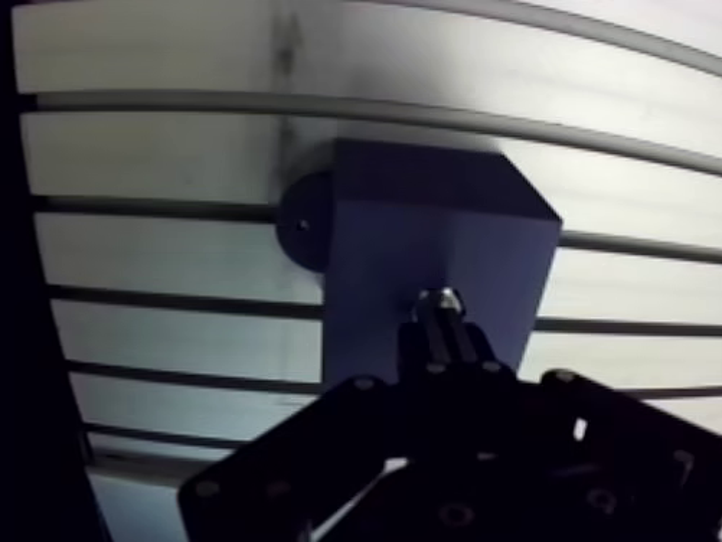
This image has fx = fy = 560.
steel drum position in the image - Can't see any steel drum
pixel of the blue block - x=438, y=245
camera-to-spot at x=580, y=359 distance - 29cm
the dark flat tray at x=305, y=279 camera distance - No dark flat tray visible
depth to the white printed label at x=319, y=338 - Not in view
